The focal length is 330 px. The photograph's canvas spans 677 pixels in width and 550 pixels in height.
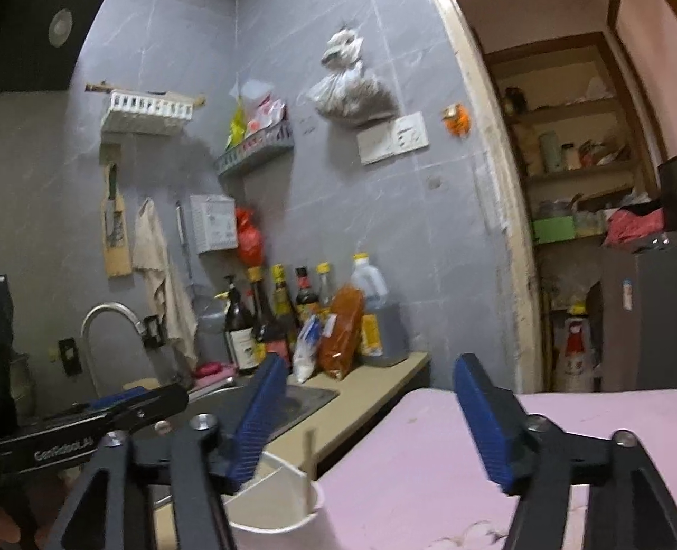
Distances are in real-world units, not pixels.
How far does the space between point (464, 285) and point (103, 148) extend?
3.147 feet

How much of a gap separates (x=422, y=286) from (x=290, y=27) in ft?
3.04

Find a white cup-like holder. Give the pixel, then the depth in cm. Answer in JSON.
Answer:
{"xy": [285, 529], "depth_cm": 12.7}

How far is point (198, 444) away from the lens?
71 millimetres

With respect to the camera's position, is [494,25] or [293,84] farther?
[494,25]

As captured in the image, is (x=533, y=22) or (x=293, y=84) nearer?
(x=293, y=84)

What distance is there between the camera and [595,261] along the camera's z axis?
4.644 feet

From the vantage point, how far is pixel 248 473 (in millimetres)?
75

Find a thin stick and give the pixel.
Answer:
(309, 471)

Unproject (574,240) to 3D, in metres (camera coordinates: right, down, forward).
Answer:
(1.324, -0.196, 1.476)

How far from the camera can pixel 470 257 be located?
0.65m

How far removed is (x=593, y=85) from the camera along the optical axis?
3.931ft

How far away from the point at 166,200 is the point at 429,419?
32.49 inches

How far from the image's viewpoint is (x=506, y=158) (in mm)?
583

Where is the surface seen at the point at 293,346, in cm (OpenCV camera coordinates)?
(-11.2, 17.3, 77.7)

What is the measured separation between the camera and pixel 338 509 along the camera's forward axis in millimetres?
278

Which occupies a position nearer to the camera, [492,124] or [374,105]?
[492,124]

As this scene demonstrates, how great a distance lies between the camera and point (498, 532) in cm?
18.7

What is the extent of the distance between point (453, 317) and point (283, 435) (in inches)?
17.24
